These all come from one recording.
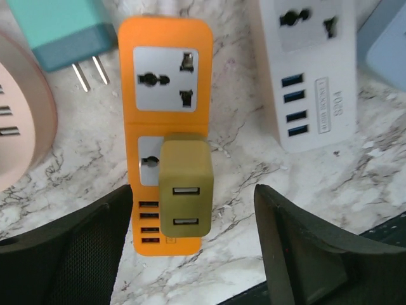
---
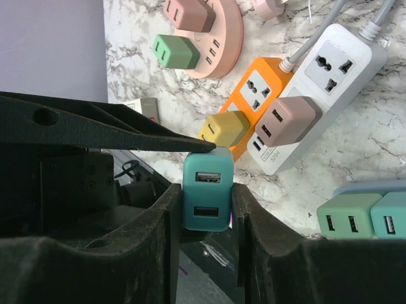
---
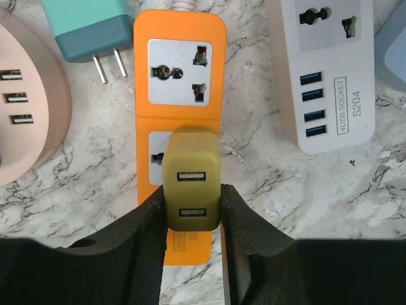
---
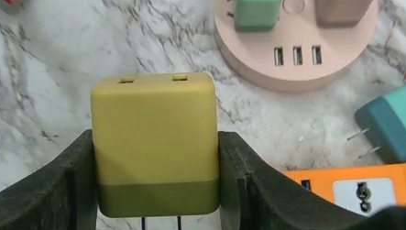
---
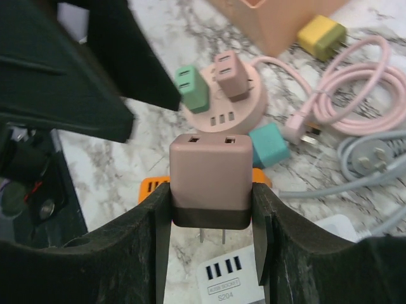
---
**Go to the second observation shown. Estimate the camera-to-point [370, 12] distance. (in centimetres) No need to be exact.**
Depth: 22 centimetres.

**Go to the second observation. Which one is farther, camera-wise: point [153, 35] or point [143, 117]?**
It's point [153, 35].

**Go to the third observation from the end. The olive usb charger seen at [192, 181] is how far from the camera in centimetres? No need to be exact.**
I'd say 12 centimetres.

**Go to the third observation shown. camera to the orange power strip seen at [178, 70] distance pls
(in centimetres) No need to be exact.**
I'd estimate 15 centimetres.

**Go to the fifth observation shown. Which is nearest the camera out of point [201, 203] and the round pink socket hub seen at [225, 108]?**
Pretty sure it's point [201, 203].

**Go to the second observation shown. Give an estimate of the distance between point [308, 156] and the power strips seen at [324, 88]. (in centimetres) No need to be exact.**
The distance is about 8 centimetres.

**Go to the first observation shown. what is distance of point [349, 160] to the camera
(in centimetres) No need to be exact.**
Maybe 21 centimetres.

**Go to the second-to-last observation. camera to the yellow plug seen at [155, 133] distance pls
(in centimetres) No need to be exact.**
Roughly 12 centimetres.

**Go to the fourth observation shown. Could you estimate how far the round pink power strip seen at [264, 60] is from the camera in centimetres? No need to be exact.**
About 26 centimetres from the camera.

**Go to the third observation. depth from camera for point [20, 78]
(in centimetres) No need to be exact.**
Estimated at 15 centimetres.

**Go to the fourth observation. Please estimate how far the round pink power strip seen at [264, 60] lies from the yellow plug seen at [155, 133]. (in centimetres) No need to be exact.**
roughly 15 centimetres

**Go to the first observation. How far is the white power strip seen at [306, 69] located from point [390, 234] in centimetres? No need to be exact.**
The distance is about 19 centimetres.

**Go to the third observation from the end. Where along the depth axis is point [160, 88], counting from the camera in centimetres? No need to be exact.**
Somewhere near 15 centimetres.

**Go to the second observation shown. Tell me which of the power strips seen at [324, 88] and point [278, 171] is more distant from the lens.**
That would be point [278, 171].

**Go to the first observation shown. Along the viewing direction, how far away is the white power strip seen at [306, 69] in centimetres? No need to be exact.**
It's about 15 centimetres away.

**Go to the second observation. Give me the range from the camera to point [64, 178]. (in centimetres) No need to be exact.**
Around 16 centimetres.

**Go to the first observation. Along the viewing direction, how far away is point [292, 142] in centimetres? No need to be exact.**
Close to 17 centimetres.

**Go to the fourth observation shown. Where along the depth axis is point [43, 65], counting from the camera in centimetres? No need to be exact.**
Point [43, 65] sits about 30 centimetres away.

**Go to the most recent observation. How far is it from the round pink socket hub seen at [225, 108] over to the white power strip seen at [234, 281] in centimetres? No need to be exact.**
I get 20 centimetres.

